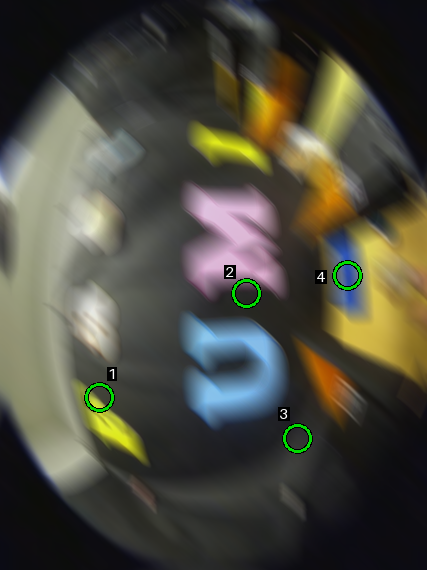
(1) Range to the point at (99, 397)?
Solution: 54.2 centimeters
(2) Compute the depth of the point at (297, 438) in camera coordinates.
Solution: 54.2 centimeters
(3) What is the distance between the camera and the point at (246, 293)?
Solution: 59.5 centimeters
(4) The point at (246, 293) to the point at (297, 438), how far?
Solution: 68.8 centimeters
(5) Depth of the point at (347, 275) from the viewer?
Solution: 52.8 centimeters
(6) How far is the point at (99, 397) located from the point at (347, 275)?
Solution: 118.1 centimeters
